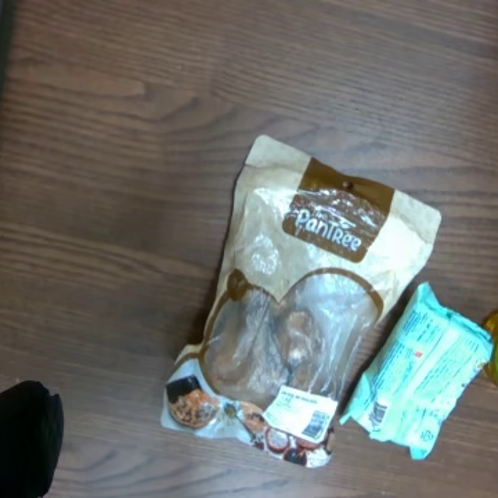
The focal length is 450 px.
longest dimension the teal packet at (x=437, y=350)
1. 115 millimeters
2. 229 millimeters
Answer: 1. 115 millimeters
